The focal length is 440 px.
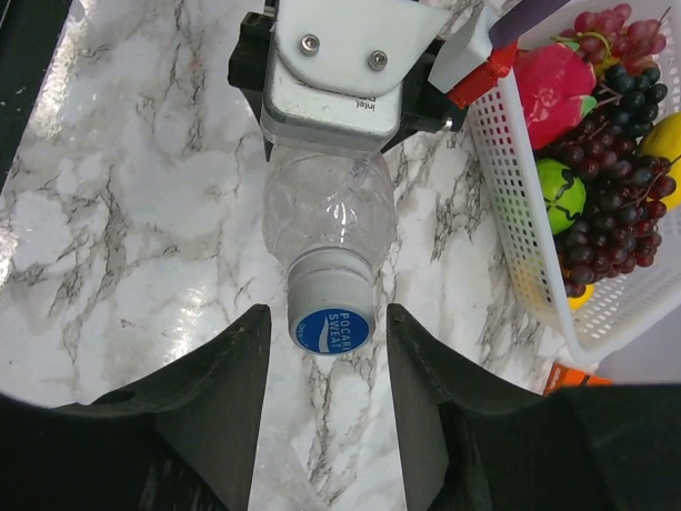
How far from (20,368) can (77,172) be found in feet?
0.510

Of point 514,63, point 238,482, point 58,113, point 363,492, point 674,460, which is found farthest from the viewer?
point 363,492

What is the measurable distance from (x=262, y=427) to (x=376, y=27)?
0.377 meters

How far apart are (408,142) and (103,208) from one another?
286mm

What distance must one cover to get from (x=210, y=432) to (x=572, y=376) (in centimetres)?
58.1

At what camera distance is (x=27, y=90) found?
32.0 cm

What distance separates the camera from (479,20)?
0.113 metres

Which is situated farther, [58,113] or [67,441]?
[58,113]

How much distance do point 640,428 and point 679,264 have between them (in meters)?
0.616

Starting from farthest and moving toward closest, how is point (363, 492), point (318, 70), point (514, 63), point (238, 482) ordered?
1. point (363, 492)
2. point (514, 63)
3. point (318, 70)
4. point (238, 482)

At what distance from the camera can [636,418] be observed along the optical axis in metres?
0.032

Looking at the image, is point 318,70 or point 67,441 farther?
point 318,70

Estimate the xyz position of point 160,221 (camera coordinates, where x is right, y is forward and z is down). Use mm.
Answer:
(-148, 361, -28)

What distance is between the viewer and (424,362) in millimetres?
93

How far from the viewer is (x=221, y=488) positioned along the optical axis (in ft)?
0.294

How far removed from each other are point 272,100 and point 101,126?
0.906ft

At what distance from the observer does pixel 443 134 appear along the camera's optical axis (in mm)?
462

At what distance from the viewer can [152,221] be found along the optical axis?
0.358 meters

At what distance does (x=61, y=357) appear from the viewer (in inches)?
13.43

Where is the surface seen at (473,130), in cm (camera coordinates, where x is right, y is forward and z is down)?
(14.2, 46.1, -13.3)

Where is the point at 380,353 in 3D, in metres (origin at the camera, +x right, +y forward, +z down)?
(0.042, 0.458, 0.103)

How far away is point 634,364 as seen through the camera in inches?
22.34

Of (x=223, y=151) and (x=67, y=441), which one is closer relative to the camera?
(x=67, y=441)
